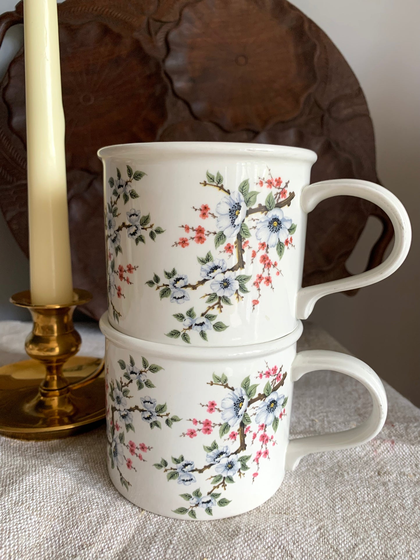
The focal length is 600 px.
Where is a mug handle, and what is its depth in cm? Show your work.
Location: (370, 275)
Edges: (306, 317), (377, 185)
Size in pixels = sqrt((377 - 306)**2 + (317 - 185)**2) = 150 px
Physical size ~ 6.0 cm
Distance = focal length * physical size / size in pixels = 600 * 6.0 / 150 = 24.0 cm
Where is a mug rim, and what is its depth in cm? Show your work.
Location: (207, 150)
Edges: (99, 148), (316, 155)
Size in pixels = sqrt((316 - 99)**2 + (155 - 148)**2) = 217 px
Physical size ~ 7.9 cm
Distance = focal length * physical size / size in pixels = 600 * 7.9 / 217 = 21.8 cm
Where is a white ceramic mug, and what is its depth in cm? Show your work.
Location: (219, 241)
Edges: (107, 245), (409, 232)
Size in pixels = sqrt((409 - 107)**2 + (245 - 232)**2) = 302 px
Physical size ~ 11.6 cm
Distance = focal length * physical size / size in pixels = 600 * 11.6 / 302 = 23.0 cm
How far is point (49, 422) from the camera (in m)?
0.301
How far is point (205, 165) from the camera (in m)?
0.220
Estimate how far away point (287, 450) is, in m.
0.272
